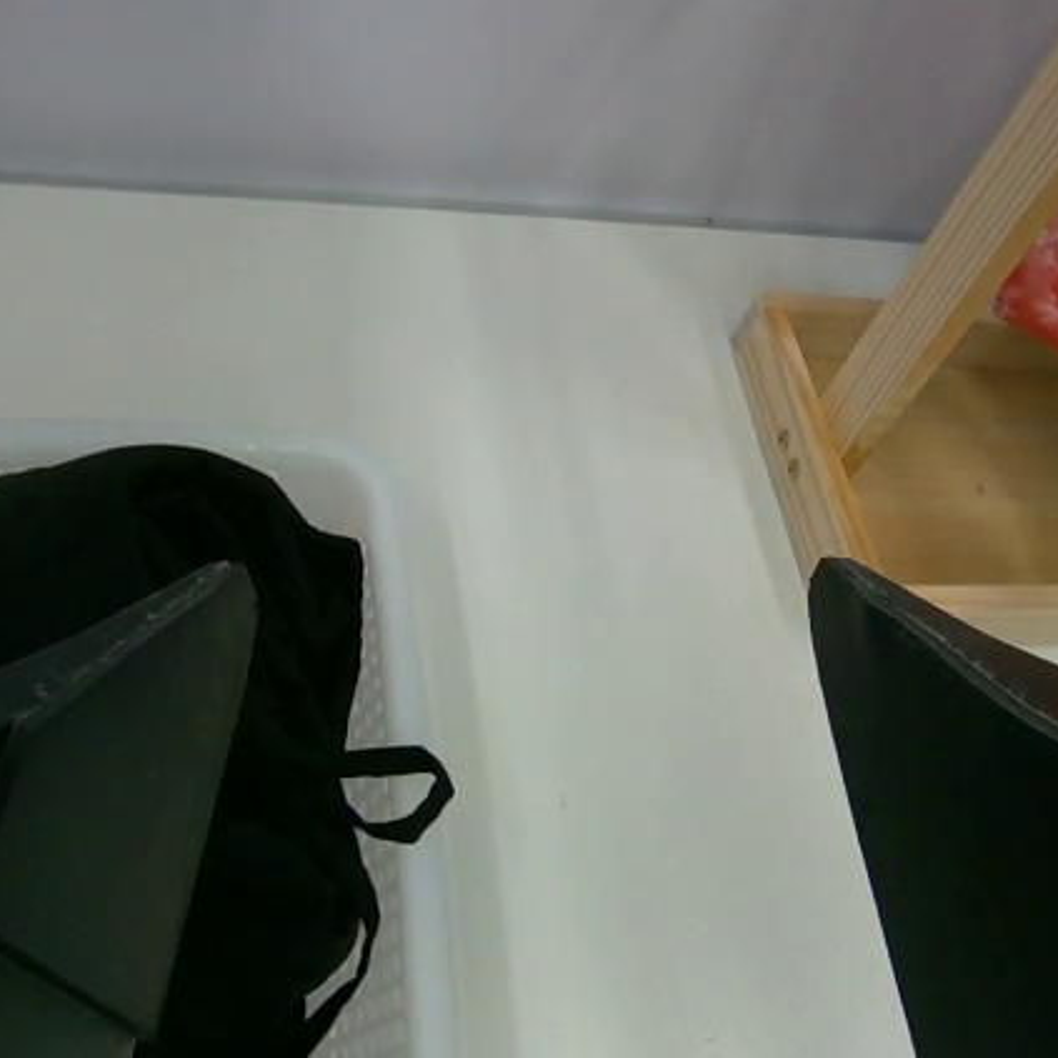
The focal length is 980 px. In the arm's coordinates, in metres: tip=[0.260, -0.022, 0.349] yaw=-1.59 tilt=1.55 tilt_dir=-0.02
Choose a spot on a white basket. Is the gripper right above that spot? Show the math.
White basket: at (396, 686)
Going straight down, the gripper lands at: (393, 945)
Gap right in the image ≈ -0.008 m
Gap up in the image ≈ 0.091 m
Image right, in the arm's axes = (cos(yaw), sin(yaw)) = (cos(-1.59), sin(-1.59)) = (-0.019, -1.000)
Image up, in the arm's axes = (-sin(yaw), cos(yaw)) = (1.000, -0.019)
Move = gap right × image right + gap up × image up = -0.008 × (-0.019, -1.000) + 0.091 × (1.000, -0.019) = (0.091, 0.006) m
New position = tip + move = (0.260, -0.022) + (0.091, 0.006) = (0.351, -0.016) m
Length of the move = √(0.091² + 0.006²) = 0.091 m
Lined up (within 0.02 m)? 0.091 ≥ 0.02, so no
